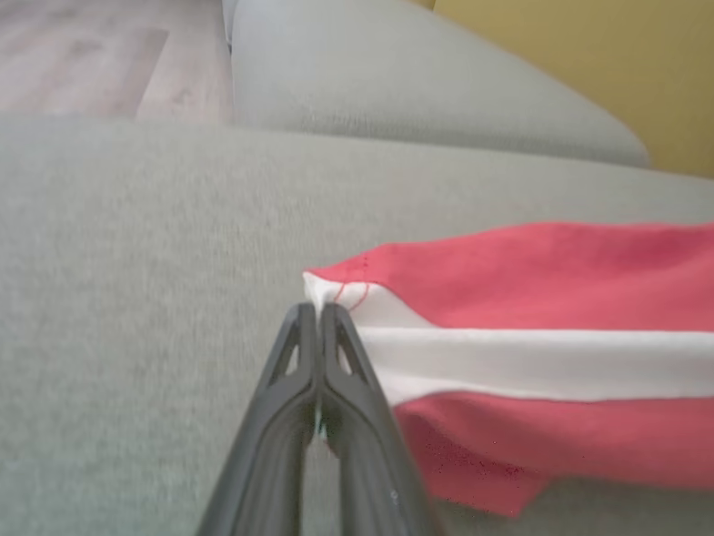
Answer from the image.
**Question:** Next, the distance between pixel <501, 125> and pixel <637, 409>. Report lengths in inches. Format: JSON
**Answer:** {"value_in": 20.2}

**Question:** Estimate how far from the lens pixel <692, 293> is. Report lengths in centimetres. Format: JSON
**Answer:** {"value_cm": 15.4}

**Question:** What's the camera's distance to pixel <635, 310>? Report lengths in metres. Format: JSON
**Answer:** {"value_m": 0.147}

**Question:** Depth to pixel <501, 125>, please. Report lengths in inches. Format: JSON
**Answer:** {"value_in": 22.5}

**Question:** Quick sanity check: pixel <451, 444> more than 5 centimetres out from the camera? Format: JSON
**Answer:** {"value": true}

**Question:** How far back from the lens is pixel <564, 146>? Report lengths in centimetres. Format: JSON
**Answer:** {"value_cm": 59.7}

